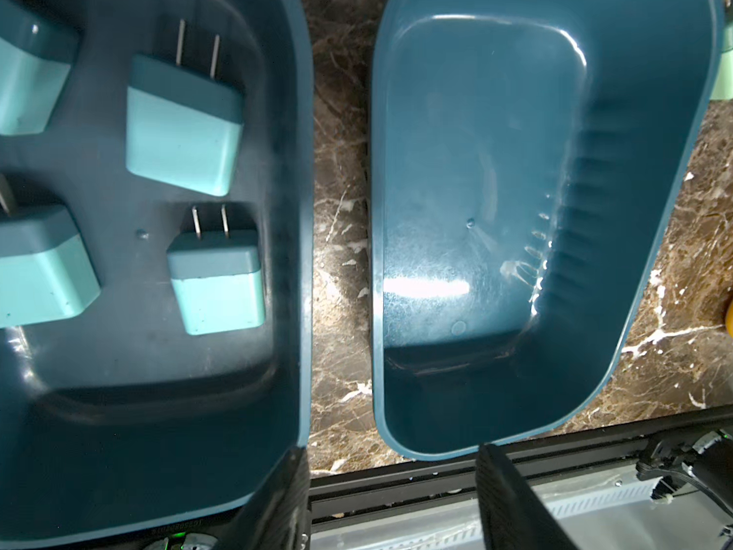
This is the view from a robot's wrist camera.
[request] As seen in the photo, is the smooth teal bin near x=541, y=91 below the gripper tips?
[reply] no
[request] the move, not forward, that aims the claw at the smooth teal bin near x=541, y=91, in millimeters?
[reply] right 92 and up 90
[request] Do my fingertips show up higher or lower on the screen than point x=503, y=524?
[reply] higher
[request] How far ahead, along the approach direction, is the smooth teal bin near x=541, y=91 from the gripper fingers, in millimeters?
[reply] 163
